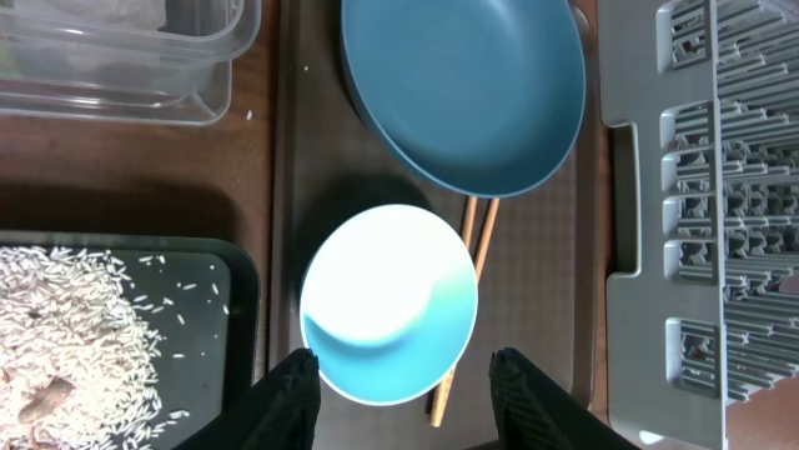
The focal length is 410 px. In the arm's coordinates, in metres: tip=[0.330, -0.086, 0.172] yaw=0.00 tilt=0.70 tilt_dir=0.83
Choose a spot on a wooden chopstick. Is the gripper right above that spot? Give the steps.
Wooden chopstick: pixel (442, 408)
Where the gripper would land: (258, 290)
Offset right in the picture ≈ 0.137 m
Offset up in the picture ≈ -0.096 m
Picture right, in the arm's axes = (cos(yaw), sin(yaw)) = (cos(0.00), sin(0.00)) = (1.000, 0.000)
Picture up, in the arm's axes = (-sin(yaw), cos(yaw)) = (0.000, 1.000)
Move = offset right × picture right + offset up × picture up = 0.137 × (1.000, 0.000) + (-0.096) × (0.000, 1.000) = (0.137, -0.096) m
Goal = tip + move = (0.330, -0.086) + (0.137, -0.096) = (0.467, -0.182) m
Distance to move = √(0.137² + (-0.096)²) = 0.167 m
Lined up (within 0.02 m)? 0.167 ≥ 0.02, so no
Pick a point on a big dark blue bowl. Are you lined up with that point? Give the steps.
Big dark blue bowl: pixel (465, 68)
Where the gripper would land: (258, 290)
Offset right in the picture ≈ 0.152 m
Offset up in the picture ≈ 0.169 m
Picture right, in the arm's axes = (cos(yaw), sin(yaw)) = (cos(0.00), sin(0.00)) = (1.000, 0.000)
Picture up, in the arm's axes = (-sin(yaw), cos(yaw)) = (0.000, 1.000)
Move = offset right × picture right + offset up × picture up = 0.152 × (1.000, 0.000) + 0.169 × (0.000, 1.000) = (0.152, 0.169) m
Goal = tip + move = (0.330, -0.086) + (0.152, 0.169) = (0.482, 0.083) m
Distance to move = √(0.152² + 0.169²) = 0.227 m
Lined up (within 0.02 m)? 0.227 ≥ 0.02, so no
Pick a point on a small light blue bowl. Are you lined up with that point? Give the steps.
Small light blue bowl: pixel (387, 338)
Where the gripper would land: (258, 290)
Offset right in the picture ≈ 0.087 m
Offset up in the picture ≈ -0.037 m
Picture right, in the arm's axes = (cos(yaw), sin(yaw)) = (cos(0.00), sin(0.00)) = (1.000, 0.000)
Picture up, in the arm's axes = (-sin(yaw), cos(yaw)) = (0.000, 1.000)
Move = offset right × picture right + offset up × picture up = 0.087 × (1.000, 0.000) + (-0.037) × (0.000, 1.000) = (0.087, -0.037) m
Goal = tip + move = (0.330, -0.086) + (0.087, -0.037) = (0.417, -0.123) m
Distance to move = √(0.087² + (-0.037)²) = 0.095 m
Lined up (within 0.02 m)? 0.095 ≥ 0.02, so no
